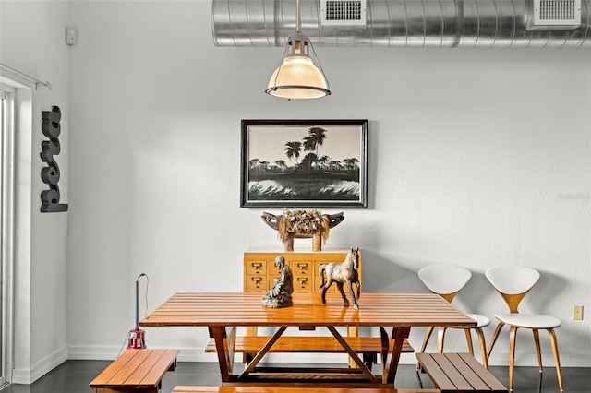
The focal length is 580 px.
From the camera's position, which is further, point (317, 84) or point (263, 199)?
point (263, 199)

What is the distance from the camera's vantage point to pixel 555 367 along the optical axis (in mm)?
4594

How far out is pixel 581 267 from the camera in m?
4.73

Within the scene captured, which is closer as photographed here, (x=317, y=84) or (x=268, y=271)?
(x=317, y=84)

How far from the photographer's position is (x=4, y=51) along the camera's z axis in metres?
3.88

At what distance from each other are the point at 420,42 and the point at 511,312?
7.32ft

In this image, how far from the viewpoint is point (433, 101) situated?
4.79m

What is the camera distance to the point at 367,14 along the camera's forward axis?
4.27m

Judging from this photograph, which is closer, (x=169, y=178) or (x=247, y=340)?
(x=247, y=340)

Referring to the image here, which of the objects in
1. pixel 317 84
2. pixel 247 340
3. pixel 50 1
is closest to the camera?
pixel 317 84

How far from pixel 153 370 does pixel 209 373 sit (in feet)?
4.99

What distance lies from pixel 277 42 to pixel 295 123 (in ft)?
2.23

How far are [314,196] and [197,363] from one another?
167 centimetres

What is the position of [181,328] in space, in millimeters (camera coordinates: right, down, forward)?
(-950, 1104, 4852)

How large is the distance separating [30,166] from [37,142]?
0.21 meters

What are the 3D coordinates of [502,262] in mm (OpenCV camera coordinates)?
(1692, 539, 4754)

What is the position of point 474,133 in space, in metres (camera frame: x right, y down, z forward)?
(1.46, -0.52, 4.77)

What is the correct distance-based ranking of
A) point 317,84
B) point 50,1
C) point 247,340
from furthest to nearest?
point 50,1 → point 247,340 → point 317,84

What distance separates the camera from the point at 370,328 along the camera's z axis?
4.78 meters

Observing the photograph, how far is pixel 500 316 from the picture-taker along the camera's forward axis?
4379mm

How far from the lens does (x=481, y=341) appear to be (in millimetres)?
4316

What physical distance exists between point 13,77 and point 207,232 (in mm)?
1859

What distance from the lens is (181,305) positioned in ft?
10.3
